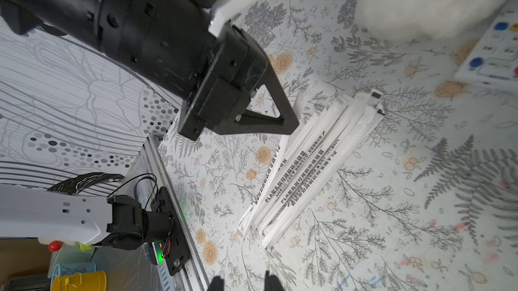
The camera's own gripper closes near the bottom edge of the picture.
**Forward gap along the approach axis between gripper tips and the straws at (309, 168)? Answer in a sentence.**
The straws at (309, 168) lies ahead of the gripper tips, along the gripper axis, by 18.8 cm.

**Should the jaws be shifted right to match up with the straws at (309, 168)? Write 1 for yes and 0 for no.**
1

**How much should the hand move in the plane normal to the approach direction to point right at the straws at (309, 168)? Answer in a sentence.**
The in-plane displacement from the gripper axis to the straws at (309, 168) amounts to 8.9 cm right and 2.9 cm down.

